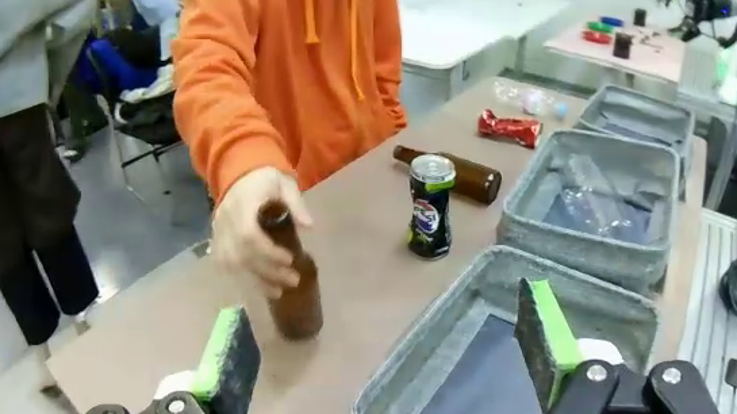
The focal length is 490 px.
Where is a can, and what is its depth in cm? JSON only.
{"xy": [433, 172], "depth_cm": 59.6}
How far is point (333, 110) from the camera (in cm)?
89.3
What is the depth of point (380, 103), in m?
0.993
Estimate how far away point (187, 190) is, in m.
2.350
